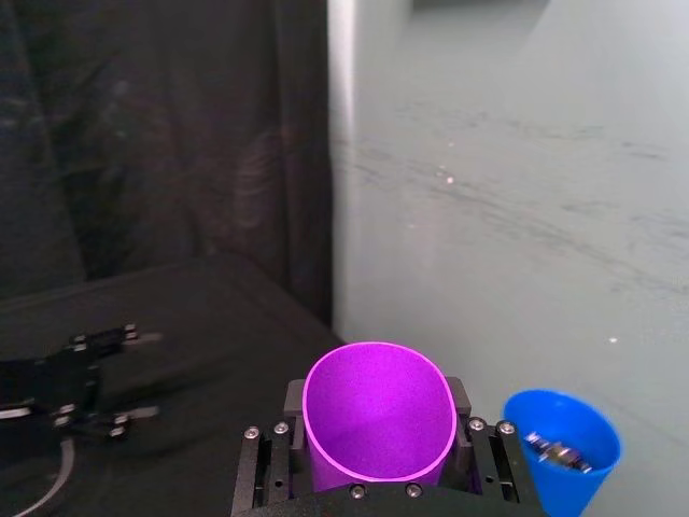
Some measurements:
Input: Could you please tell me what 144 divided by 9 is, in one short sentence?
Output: 144 divided by 9 is 16.
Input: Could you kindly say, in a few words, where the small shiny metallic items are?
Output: Inside the blue cup
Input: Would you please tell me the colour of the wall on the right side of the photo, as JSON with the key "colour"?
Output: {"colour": "grey"}
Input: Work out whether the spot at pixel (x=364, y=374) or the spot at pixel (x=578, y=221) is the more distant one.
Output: The spot at pixel (x=578, y=221)
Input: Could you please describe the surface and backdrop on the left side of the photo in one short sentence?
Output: There is a dark, black surface with a black curtain-like backdrop behind it.
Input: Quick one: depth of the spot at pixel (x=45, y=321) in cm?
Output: 64.3 cm
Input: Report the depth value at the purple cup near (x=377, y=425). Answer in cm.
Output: 17.0 cm
